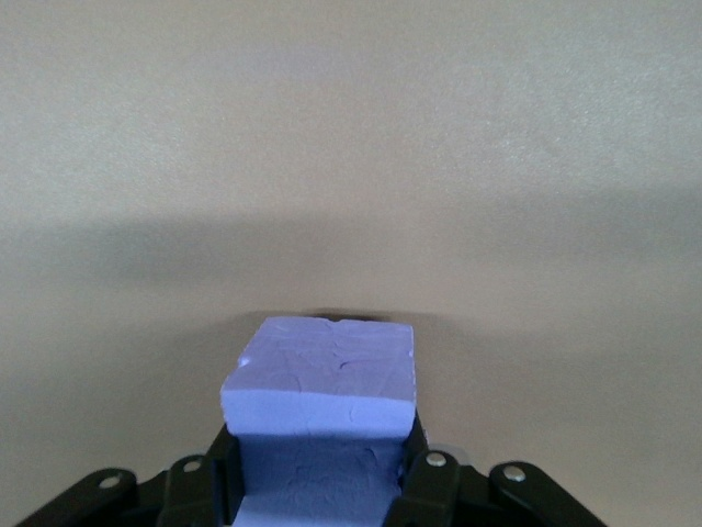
Guess how far the point at x=116, y=467 is from the lens. A rough figure will do. Write numbers in words.
twenty-two centimetres
At what distance from the camera does the point at x=126, y=38 appear? A rough figure will do. Write numbers in words.
nineteen centimetres
How much distance separates the camera from the point at x=348, y=258? A rough figure will do. Write numbers in words.
twenty centimetres
If I'm looking through this camera, how far away is the point at x=166, y=138? A rough figure will do. Write numbers in words.
nineteen centimetres
From where this photo was taken, how far away is the point at x=247, y=187? A rough figure will do. Write numbers in words.
nineteen centimetres
So how far away from us is the point at x=499, y=101 in this picture? A rough figure will do. Write numbers in words.
eighteen centimetres
Depth to the point at x=468, y=183, please. A rough figure will do. Write numbers in words.
nineteen centimetres
